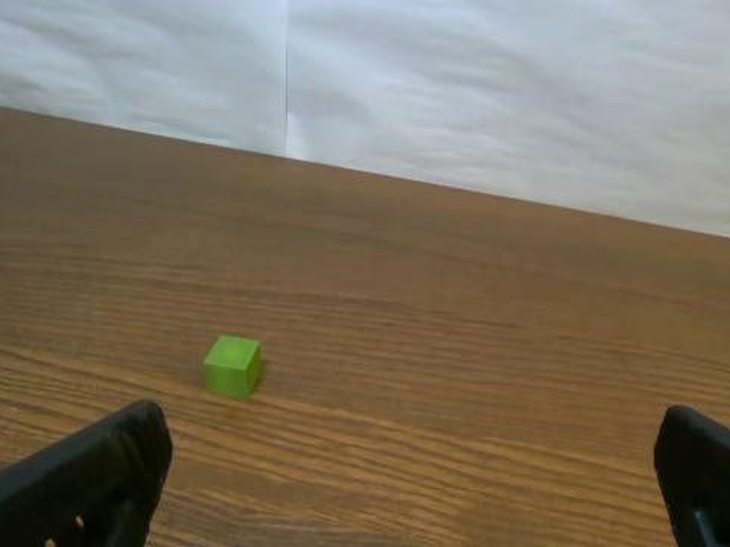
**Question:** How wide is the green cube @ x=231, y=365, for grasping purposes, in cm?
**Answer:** 3.2 cm

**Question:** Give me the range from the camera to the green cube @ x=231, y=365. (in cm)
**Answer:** 30.4 cm

